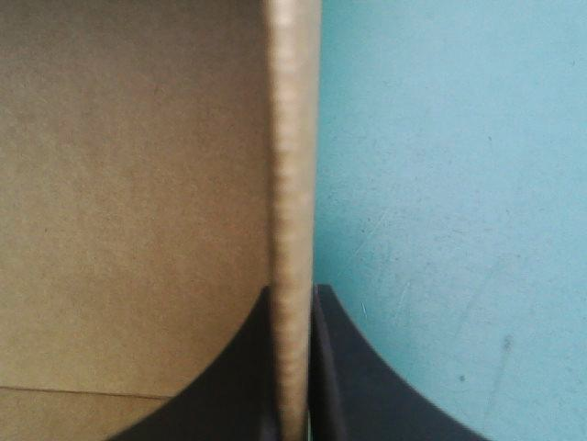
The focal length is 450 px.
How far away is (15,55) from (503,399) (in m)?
0.32

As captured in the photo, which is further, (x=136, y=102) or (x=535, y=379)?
(x=535, y=379)

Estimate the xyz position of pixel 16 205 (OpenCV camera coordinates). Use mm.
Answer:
(-110, 2, 182)

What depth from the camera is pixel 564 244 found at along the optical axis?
0.32m

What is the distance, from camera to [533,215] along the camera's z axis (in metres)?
0.32

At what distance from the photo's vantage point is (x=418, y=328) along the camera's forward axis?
0.32 m

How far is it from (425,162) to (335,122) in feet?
0.26

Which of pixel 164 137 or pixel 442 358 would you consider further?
pixel 442 358

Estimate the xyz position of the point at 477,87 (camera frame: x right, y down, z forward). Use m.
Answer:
(0.147, -0.088, 0.362)

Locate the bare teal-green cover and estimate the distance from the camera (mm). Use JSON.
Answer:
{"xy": [440, 184], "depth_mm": 343}

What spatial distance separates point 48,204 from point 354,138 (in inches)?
9.62

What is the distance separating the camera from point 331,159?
1.202 ft

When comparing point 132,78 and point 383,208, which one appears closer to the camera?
point 132,78

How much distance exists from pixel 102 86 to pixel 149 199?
0.145 feet

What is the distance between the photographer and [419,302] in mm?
320

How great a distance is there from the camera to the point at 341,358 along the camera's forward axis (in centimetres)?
8.4

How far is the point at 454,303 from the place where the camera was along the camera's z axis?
316 millimetres

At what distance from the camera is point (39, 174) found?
177mm
